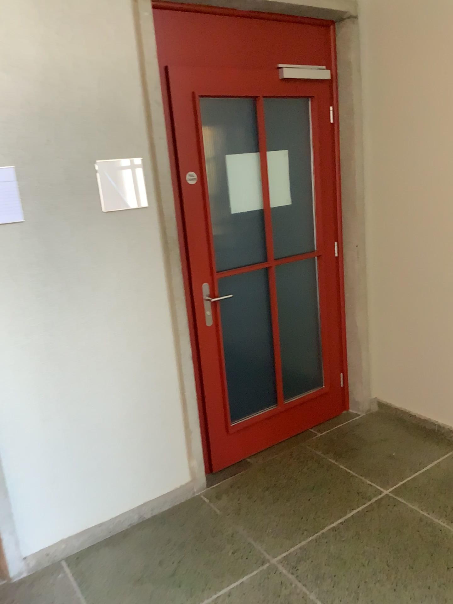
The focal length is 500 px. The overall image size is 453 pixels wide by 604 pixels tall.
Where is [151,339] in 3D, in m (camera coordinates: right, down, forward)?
(-0.36, 0.21, 2.41)

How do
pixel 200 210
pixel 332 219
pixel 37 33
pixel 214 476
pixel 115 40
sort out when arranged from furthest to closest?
pixel 332 219, pixel 214 476, pixel 200 210, pixel 115 40, pixel 37 33

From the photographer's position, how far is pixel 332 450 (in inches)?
114

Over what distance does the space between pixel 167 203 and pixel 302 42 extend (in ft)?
4.10

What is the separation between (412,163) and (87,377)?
6.72 ft

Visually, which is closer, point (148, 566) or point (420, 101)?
point (148, 566)

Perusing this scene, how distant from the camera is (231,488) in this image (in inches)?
105

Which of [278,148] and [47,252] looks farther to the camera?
[278,148]

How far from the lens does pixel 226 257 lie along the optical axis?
8.81 ft

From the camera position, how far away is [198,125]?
8.01ft

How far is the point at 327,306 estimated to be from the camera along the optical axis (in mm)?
3156

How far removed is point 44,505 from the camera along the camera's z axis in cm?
222

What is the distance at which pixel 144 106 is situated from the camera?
221cm

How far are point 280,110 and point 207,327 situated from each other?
1.24 m

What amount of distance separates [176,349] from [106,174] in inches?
35.1

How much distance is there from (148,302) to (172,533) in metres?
1.09

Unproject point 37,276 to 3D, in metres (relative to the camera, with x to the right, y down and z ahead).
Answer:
(-0.77, -0.08, 2.06)

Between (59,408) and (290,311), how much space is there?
143 centimetres

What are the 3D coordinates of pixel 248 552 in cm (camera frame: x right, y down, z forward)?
(10, 111, 219)

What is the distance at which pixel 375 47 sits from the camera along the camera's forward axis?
2.82 metres

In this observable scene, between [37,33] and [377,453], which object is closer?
[37,33]

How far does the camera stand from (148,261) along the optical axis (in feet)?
7.67

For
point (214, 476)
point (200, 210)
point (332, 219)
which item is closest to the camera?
point (200, 210)
